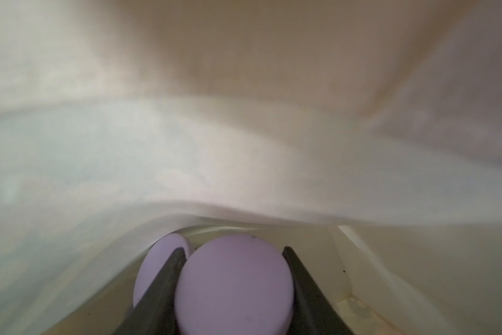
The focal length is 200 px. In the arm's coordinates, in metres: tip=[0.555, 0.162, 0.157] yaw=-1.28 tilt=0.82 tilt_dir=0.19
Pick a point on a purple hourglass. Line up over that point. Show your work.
Purple hourglass: pixel (233, 286)
Going straight down, the gripper lands at: (236, 265)
Offset right in the picture ≈ -0.004 m
Offset up in the picture ≈ -0.003 m
Picture right, in the arm's axes = (cos(yaw), sin(yaw)) = (cos(-1.28), sin(-1.28)) = (0.287, -0.958)
Picture up, in the arm's axes = (-sin(yaw), cos(yaw)) = (0.958, 0.287)
Move = offset right · picture right + offset up · picture up = -0.004 · (0.287, -0.958) + (-0.003) · (0.958, 0.287) = (-0.004, 0.003) m
Goal = tip + move = (0.555, 0.162) + (-0.004, 0.003) = (0.551, 0.165) m
Distance to move = √((-0.004)² + 0.003²) = 0.005 m
Lined up to begin with (within 0.02 m)? 0.005 < 0.02, so yes
